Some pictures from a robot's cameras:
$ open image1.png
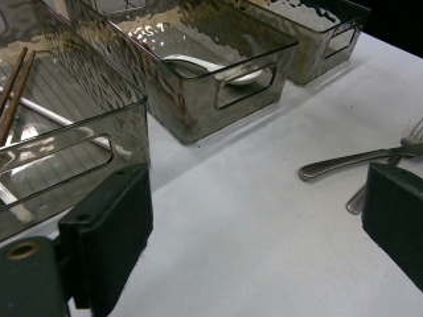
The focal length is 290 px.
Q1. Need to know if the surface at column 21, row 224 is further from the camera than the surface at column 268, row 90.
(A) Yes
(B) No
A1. (B)

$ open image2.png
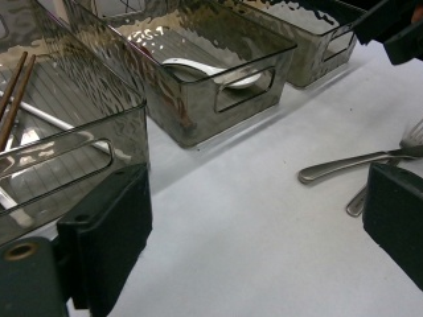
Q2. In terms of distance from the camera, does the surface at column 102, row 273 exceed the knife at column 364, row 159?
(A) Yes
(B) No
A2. (B)

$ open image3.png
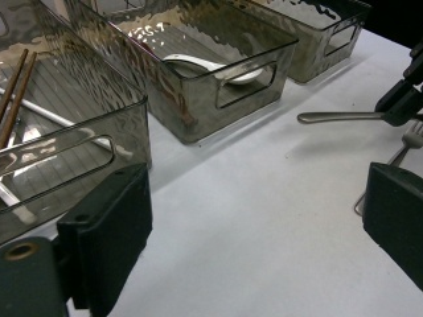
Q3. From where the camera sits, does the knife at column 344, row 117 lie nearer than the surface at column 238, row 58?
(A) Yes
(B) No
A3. (A)

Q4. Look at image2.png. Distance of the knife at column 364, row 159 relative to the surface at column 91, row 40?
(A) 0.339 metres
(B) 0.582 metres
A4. (A)

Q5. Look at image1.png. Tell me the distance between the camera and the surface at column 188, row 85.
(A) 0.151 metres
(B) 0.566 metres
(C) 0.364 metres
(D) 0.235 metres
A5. (D)

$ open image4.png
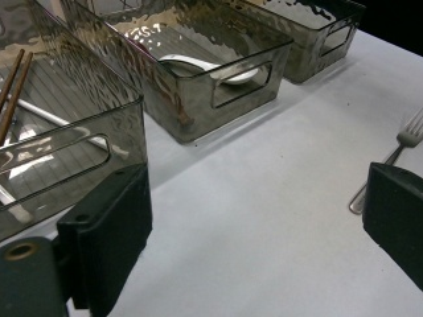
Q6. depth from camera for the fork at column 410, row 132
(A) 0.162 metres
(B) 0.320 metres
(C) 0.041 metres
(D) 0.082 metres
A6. (B)

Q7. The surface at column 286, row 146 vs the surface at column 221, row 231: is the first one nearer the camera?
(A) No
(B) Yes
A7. (A)

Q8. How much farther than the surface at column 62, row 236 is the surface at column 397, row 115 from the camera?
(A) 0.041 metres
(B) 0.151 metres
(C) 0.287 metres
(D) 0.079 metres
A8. (C)

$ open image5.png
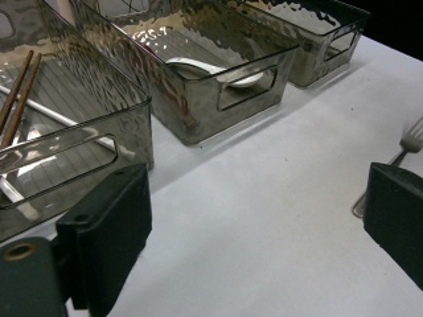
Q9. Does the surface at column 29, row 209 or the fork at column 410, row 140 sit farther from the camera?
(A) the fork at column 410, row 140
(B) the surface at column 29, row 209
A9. (A)

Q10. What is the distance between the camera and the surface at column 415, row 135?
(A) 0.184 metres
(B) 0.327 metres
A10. (B)

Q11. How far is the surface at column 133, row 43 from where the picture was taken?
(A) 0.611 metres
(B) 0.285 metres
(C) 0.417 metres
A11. (B)

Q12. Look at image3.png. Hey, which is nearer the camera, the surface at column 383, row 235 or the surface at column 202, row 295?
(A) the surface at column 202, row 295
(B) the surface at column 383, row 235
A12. (B)

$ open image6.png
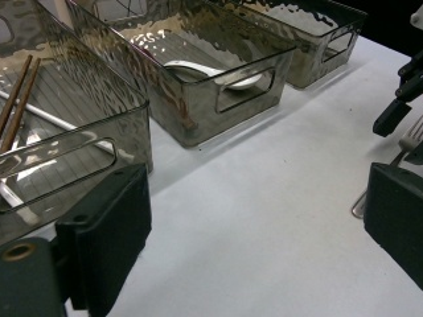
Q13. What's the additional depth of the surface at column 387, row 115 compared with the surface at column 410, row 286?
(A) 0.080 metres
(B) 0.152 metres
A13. (A)

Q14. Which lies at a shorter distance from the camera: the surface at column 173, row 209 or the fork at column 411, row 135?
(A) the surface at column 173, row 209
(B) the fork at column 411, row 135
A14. (A)

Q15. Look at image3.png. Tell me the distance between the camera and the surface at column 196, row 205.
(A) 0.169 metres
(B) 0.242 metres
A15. (B)

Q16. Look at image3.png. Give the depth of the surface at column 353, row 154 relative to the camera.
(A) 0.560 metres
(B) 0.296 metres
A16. (B)

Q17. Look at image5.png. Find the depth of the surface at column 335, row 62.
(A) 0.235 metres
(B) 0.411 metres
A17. (B)

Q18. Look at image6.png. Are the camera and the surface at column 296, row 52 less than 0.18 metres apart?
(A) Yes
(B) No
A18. (B)

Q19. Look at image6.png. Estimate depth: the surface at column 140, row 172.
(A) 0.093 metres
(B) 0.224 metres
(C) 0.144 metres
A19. (A)

